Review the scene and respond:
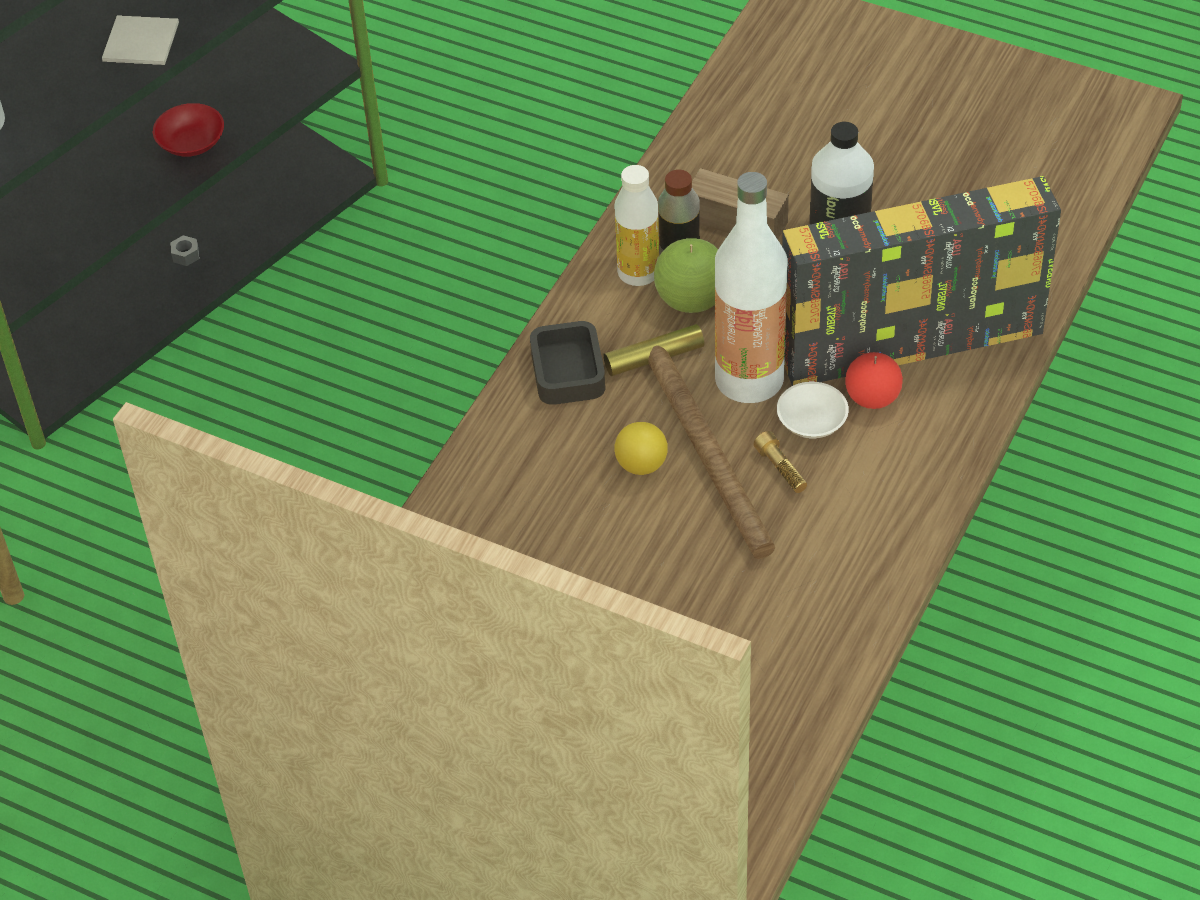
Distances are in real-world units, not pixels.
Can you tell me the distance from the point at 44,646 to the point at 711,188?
3.659 ft

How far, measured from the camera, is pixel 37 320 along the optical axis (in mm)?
3711

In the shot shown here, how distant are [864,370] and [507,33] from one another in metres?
1.541

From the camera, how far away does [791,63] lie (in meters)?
3.129

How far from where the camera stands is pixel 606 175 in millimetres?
3882

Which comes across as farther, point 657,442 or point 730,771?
point 657,442

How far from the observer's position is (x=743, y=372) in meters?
2.747

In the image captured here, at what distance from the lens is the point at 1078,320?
3.661 meters

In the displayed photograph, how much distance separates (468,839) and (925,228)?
813mm

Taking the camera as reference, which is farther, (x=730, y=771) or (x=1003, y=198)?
(x=1003, y=198)

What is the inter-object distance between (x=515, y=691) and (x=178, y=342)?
1.704 meters

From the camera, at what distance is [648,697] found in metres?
2.028

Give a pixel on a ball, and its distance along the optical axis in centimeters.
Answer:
[641,448], 268.5 centimeters

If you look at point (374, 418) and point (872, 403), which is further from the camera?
point (374, 418)

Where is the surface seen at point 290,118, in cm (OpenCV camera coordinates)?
(-44.3, -47.4, 363.9)

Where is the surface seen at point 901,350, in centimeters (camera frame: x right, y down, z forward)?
(33.1, -10.9, 279.3)

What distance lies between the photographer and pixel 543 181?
3879 millimetres

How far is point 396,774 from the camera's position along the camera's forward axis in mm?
2338
